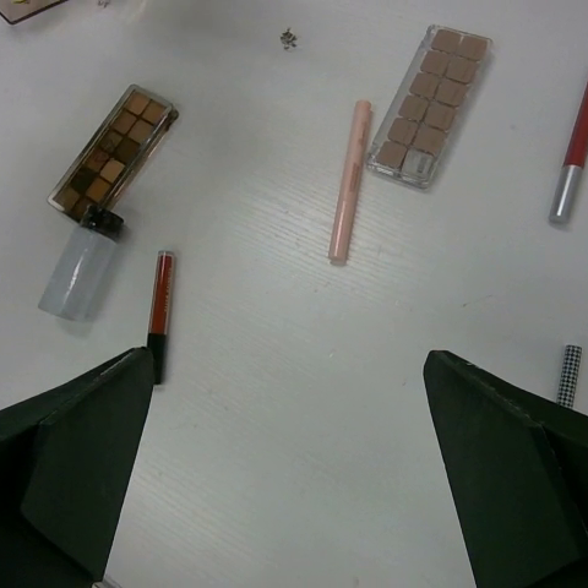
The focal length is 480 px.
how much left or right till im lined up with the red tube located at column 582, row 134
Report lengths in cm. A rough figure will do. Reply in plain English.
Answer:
The sideways correction needed to align the end effector with the red tube located at column 582, row 134 is 21 cm right.
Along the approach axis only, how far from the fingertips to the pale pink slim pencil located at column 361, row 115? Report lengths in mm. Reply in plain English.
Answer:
Along the gripper's pointing direction, the pale pink slim pencil located at column 361, row 115 lies ahead of the fingertips by 266 mm.
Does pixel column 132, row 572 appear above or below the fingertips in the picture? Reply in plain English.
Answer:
Pixel column 132, row 572 appears below the fingertips in the picture.
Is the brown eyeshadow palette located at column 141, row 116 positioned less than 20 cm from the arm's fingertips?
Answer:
Nope.
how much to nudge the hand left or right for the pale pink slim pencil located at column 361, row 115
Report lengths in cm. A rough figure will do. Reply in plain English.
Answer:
Compared with the fingertips, the pale pink slim pencil located at column 361, row 115 sits off to the side by 6 cm right.
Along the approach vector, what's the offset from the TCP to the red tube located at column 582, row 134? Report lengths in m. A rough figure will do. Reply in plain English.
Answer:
The red tube located at column 582, row 134 lies ahead of the gripper tips, along the gripper axis, by 0.22 m.
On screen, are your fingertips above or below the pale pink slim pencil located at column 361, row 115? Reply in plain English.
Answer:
In the picture, the fingertips are below the pale pink slim pencil located at column 361, row 115.
